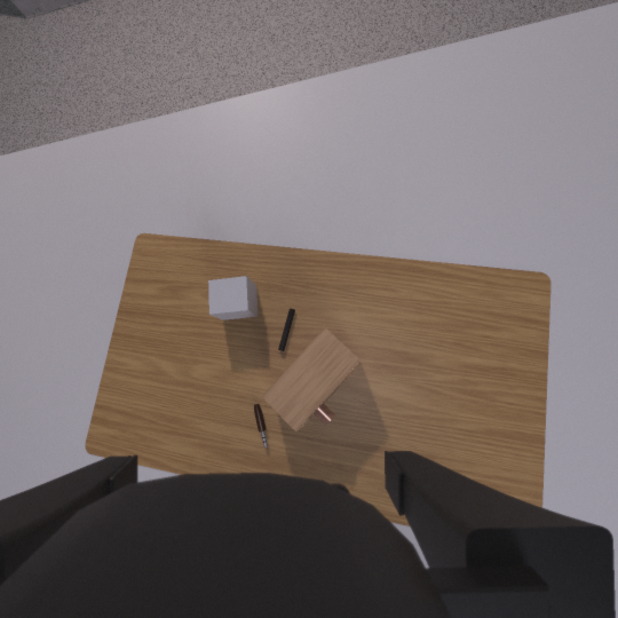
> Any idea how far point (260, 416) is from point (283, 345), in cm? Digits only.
6.6
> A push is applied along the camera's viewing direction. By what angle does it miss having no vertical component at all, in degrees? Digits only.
77
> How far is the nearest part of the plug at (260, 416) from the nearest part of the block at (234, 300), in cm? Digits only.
8.0
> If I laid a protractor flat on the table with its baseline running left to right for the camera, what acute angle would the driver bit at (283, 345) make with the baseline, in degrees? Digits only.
75
